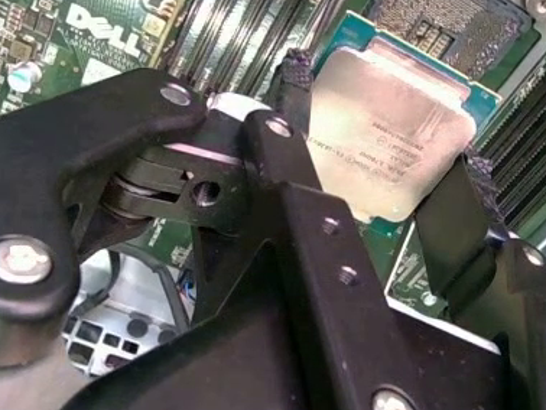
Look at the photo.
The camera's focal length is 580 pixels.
Operator: Where along the depth axis is the cpu located at (384, 130), counting from the camera? Measure in inches. A rough figure will do. Digits only.
Robot: 6
Operator: Where along the depth axis is the spot at pixel (88, 202), counting from the camera? Measure in inches. A rough figure will do. Digits only.
Robot: 4
Operator: Where along the depth axis is the spot at pixel (279, 103), counting from the camera? Measure in inches. A rough figure will do. Digits only.
Robot: 5
Operator: Where along the depth axis is the spot at pixel (309, 383), counting from the camera? Measure in inches. A rough figure will do. Digits only.
Robot: 3
Operator: Where along the depth axis is the spot at pixel (431, 264), counting from the camera? Measure in inches. A rough figure will do. Digits only.
Robot: 6
Operator: Where along the depth axis is the spot at pixel (9, 41), counting from the camera? Measure in inches. A rough figure will do. Digits only.
Robot: 8
Operator: For the spot at pixel (538, 188) and the spot at pixel (415, 358), whose distance to the camera is larger?
Robot: spot at pixel (538, 188)
